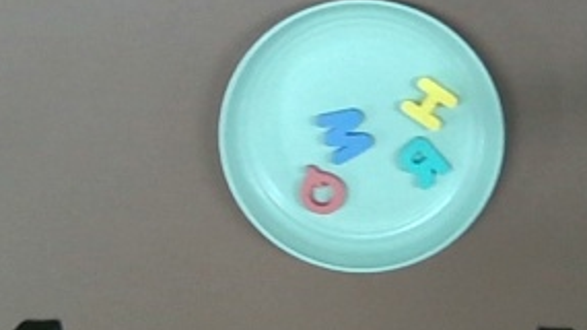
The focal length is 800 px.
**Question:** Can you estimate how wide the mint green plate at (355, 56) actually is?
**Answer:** ~7.9 inches

